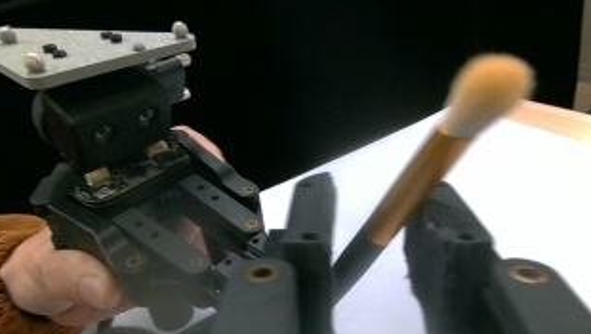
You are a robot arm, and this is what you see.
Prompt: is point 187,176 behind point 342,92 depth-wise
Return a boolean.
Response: False

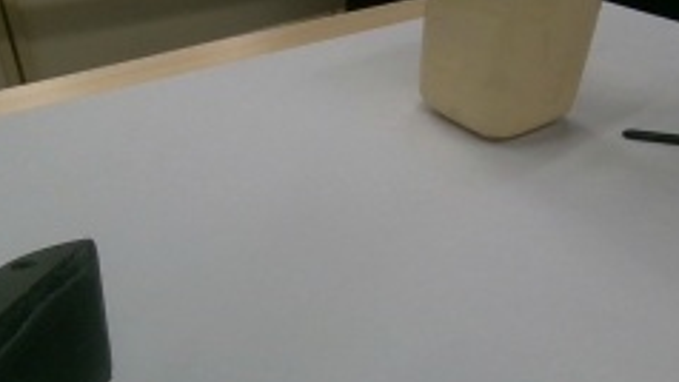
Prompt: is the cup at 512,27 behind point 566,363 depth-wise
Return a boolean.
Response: True

